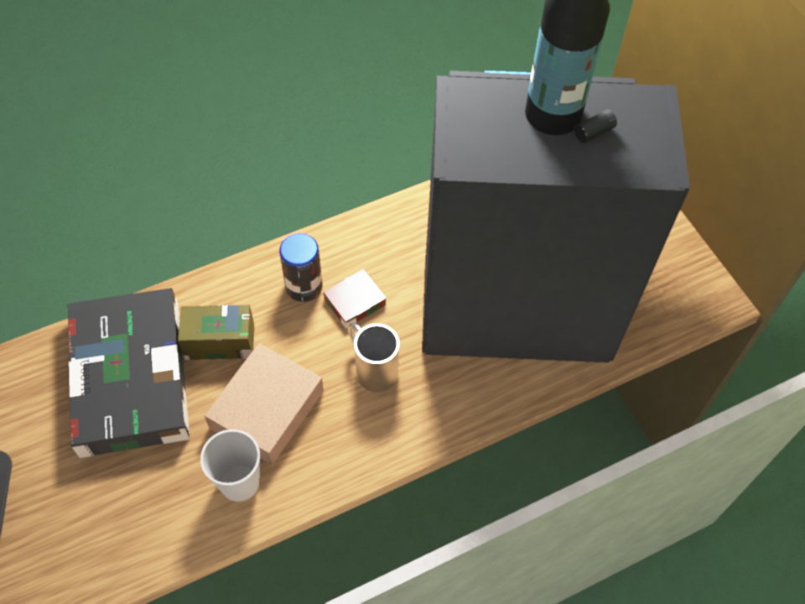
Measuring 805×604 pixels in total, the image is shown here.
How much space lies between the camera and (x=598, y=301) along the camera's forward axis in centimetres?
147.4

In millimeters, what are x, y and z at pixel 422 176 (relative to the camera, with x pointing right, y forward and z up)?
(55, 2712, 349)

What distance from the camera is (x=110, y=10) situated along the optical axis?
3.020 m

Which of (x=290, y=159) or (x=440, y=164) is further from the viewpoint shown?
(x=290, y=159)

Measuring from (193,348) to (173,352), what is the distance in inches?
1.36

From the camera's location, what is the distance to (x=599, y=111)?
129.5 centimetres

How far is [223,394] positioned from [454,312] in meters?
0.390

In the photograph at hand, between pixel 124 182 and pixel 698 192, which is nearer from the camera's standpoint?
pixel 698 192

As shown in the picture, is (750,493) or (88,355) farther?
(750,493)

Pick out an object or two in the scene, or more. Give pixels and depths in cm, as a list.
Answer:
- box [266, 401]: 154.4 cm

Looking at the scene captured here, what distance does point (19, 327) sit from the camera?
2.450 m

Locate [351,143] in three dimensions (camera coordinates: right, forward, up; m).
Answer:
(-0.144, 2.767, 0.449)

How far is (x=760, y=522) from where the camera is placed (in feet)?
7.299

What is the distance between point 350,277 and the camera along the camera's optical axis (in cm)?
169.3

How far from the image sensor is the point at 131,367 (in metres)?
1.567

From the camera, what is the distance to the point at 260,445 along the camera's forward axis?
4.939 feet

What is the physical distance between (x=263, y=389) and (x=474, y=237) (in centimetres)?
44.7

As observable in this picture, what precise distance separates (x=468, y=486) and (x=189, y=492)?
0.893 m
